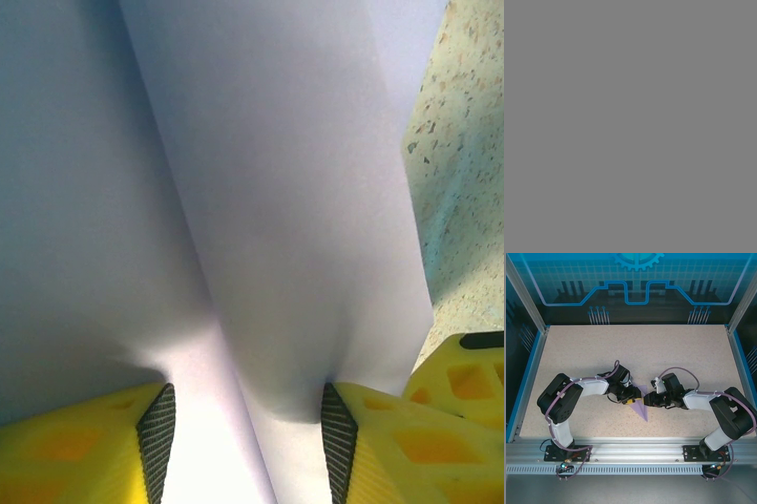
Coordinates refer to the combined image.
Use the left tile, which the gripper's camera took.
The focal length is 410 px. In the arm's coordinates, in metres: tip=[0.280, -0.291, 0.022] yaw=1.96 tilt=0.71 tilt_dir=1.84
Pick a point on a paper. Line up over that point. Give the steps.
Paper: pixel (251, 189)
Going straight down, the gripper lands at: (242, 397)
Error right in the picture ≈ 0.002 m
Error up in the picture ≈ 0.051 m
Picture right, in the arm's axes = (cos(yaw), sin(yaw)) = (cos(1.96), sin(1.96)) = (-0.379, 0.925)
Picture up, in the arm's axes = (-sin(yaw), cos(yaw)) = (-0.925, -0.379)
Move = error right * picture right + error up * picture up = 0.002 * (-0.379, 0.925) + 0.051 * (-0.925, -0.379) = (-0.048, -0.017) m
Target = tip + move = (0.280, -0.291) + (-0.048, -0.017) = (0.232, -0.308) m
Distance to move = sqrt((-0.048)^2 + (-0.017)^2) = 0.051 m
Lined up before the move (within 0.02 m)? 0.051 >= 0.02, so no
